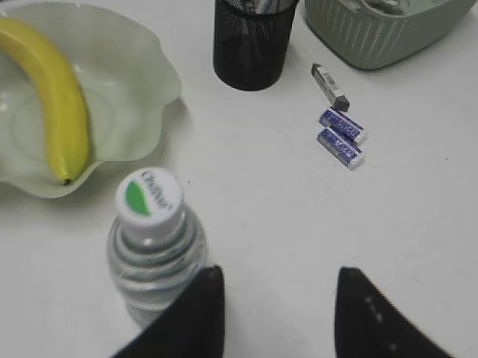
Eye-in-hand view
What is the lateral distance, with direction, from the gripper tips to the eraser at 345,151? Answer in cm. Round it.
My estimate is 7 centimeters to the right.

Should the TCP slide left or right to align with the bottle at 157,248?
Left, judging by the image.

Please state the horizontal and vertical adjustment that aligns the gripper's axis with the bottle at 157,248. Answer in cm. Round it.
Go 6 centimeters to the left and 4 centimeters down.

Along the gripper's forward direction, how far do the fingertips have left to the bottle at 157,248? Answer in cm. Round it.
11 centimeters or so.

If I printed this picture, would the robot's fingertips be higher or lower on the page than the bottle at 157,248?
In the picture, the robot's fingertips appear lower than the bottle at 157,248.

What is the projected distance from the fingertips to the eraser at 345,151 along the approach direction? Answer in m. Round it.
Roughly 0.32 meters.

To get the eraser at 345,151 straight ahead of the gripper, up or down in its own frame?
For pointing at the eraser at 345,151, the required vertical shift in the tool frame is down.

